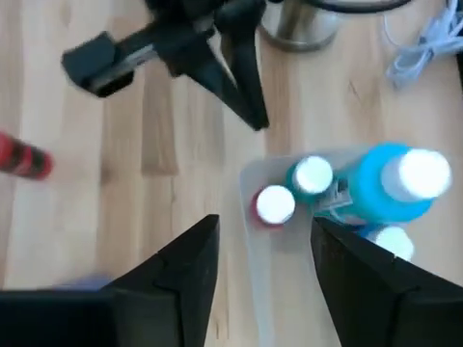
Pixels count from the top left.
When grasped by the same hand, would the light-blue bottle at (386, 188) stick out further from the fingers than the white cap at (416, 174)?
yes
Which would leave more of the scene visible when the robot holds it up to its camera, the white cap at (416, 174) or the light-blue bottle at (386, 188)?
the white cap
